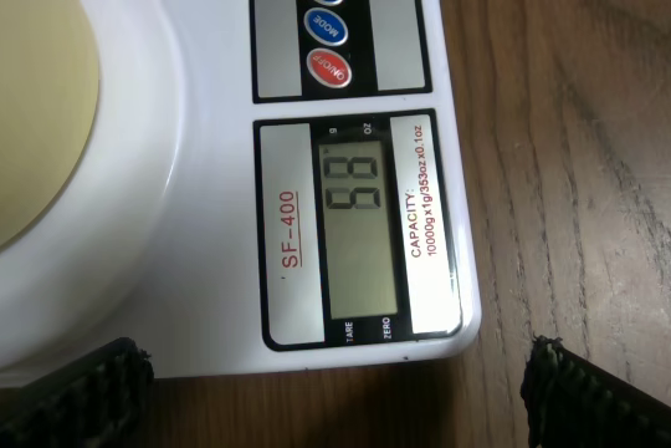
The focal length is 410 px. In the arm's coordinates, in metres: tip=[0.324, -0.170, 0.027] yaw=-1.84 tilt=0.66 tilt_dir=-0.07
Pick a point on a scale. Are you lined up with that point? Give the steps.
Scale: at (259, 210)
Where the gripper would land, going straight down: (344, 358)
Error right in the picture ~ -0.025 m
Error up in the picture ~ 0.041 m
Picture right, in the arm's axes = (cos(yaw), sin(yaw)) = (cos(-1.84), sin(-1.84)) = (-0.266, -0.964)
Picture up, in the arm's axes = (-sin(yaw), cos(yaw)) = (0.964, -0.266)
Move = error right * picture right + error up * picture up = -0.025 * (-0.266, -0.964) + 0.041 * (0.964, -0.266) = (0.046, 0.013) m
Goal = tip + move = (0.324, -0.170) + (0.046, 0.013) = (0.370, -0.157) m
Distance to move = sqrt(0.046**2 + 0.013**2) = 0.048 m
Lined up (within 0.02 m)? 0.048 >= 0.02, so no
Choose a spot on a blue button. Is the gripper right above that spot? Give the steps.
Blue button: at (326, 25)
Where the gripper would land, going straight down: (344, 358)
Error right in the picture ~ -0.007 m
Error up in the picture ~ 0.103 m
Picture right, in the arm's axes = (cos(yaw), sin(yaw)) = (cos(-1.84), sin(-1.84)) = (-0.266, -0.964)
Picture up, in the arm's axes = (-sin(yaw), cos(yaw)) = (0.964, -0.266)
Move = error right * picture right + error up * picture up = -0.007 * (-0.266, -0.964) + 0.103 * (0.964, -0.266) = (0.101, -0.021) m
Goal = tip + move = (0.324, -0.170) + (0.101, -0.021) = (0.425, -0.191) m
Distance to move = sqrt(0.101**2 + (-0.021)**2) = 0.103 m
Lined up (within 0.02 m)? 0.103 >= 0.02, so no
